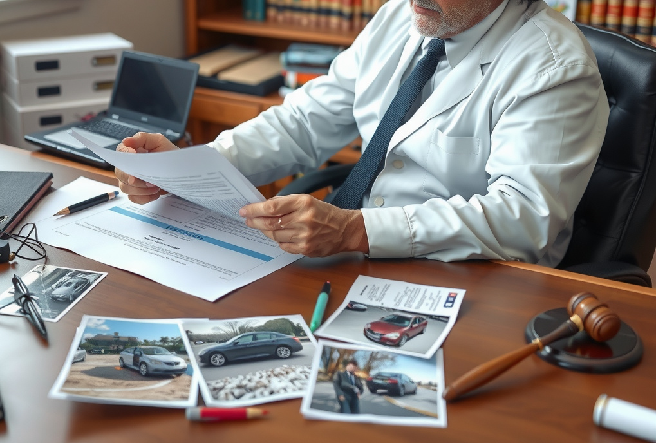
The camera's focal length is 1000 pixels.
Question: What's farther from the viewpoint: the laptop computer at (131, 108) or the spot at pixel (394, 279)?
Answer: The farther one is the laptop computer at (131, 108).

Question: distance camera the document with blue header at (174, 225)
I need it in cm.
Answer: It's roughly 148.5 cm from the lens.

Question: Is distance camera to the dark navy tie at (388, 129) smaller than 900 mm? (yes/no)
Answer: no

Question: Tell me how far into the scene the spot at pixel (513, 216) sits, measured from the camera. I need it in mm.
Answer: Maybe 1423 mm.

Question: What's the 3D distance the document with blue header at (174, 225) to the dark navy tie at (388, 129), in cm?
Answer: Approximately 39.5 cm.

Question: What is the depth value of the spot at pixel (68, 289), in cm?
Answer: I'd estimate 131.2 cm.

